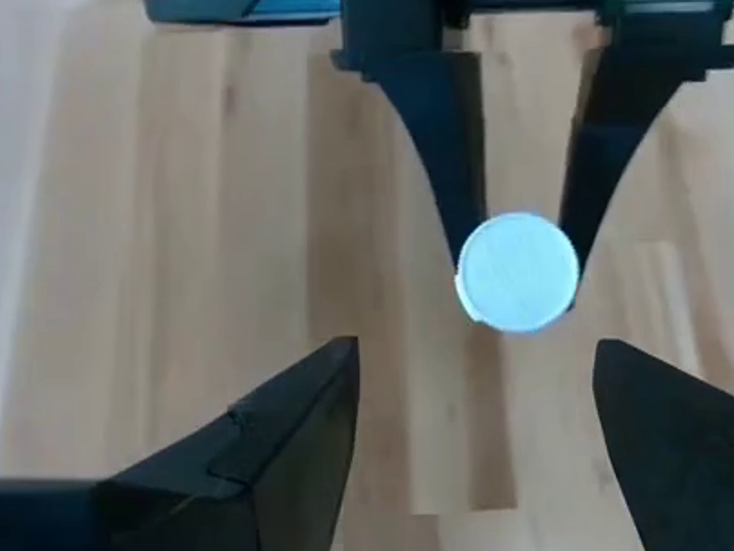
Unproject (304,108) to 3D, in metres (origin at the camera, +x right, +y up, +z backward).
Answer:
(-0.031, 0.086, -0.305)

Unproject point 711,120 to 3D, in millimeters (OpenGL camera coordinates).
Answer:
(175, 79, -279)

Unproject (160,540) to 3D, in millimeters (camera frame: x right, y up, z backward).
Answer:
(-14, -18, -42)

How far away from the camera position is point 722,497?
6.6 centimetres

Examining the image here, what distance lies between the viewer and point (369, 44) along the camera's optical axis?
0.433ft

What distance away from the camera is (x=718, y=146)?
275 mm

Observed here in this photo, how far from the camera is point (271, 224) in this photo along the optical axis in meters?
0.288

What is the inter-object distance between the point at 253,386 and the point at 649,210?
20.1cm

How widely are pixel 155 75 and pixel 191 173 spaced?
63 millimetres

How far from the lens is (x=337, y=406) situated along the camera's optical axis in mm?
86

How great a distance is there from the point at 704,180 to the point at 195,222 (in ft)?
0.815

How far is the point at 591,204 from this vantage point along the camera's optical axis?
14.4cm

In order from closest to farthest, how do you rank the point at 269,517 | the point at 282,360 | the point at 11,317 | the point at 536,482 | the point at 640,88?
the point at 269,517 < the point at 640,88 < the point at 536,482 < the point at 282,360 < the point at 11,317

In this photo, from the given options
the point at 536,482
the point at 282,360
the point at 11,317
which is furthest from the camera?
the point at 11,317

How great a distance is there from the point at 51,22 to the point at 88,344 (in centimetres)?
18.5

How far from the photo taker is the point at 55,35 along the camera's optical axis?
33.5 cm

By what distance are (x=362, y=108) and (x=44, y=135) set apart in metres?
0.162

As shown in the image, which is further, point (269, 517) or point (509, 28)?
point (509, 28)

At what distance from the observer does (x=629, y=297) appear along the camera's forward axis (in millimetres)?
258

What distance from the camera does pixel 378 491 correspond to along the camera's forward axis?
0.247 metres

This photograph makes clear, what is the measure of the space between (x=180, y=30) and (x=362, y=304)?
185mm

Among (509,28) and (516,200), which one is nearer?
(516,200)

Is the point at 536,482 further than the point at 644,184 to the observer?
No
